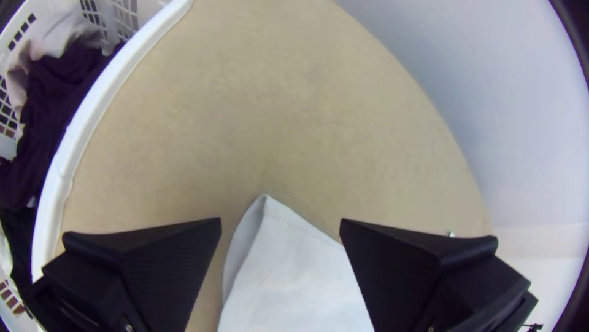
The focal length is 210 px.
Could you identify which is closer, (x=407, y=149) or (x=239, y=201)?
(x=239, y=201)

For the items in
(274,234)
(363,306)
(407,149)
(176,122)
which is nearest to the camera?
(176,122)

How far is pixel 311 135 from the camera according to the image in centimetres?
19.2

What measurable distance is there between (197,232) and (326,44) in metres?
0.232

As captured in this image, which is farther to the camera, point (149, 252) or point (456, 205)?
point (456, 205)

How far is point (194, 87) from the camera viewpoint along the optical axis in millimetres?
154

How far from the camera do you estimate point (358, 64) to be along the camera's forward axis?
0.746 ft

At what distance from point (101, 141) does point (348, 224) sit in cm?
18.3

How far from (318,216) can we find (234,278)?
0.302ft

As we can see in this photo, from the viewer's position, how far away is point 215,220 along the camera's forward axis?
0.332ft

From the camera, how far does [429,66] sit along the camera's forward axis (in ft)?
1.098

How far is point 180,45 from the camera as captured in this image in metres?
0.150

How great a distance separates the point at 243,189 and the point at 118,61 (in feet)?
0.504

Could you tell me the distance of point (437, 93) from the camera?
382 millimetres

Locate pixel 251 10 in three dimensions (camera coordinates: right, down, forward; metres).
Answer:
(-0.030, -0.170, 0.179)

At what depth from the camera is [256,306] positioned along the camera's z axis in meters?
0.158

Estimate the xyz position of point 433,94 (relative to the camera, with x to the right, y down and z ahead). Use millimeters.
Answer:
(375, -184, 392)

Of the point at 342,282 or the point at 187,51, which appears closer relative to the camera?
the point at 187,51

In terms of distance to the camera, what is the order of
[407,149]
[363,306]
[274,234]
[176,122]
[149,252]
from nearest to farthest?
[149,252] → [176,122] → [274,234] → [363,306] → [407,149]

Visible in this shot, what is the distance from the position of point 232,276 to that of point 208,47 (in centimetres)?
19.8

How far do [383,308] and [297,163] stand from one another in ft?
0.451

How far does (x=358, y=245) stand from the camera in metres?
0.089

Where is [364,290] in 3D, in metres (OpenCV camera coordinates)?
(0.039, 0.055, 0.080)
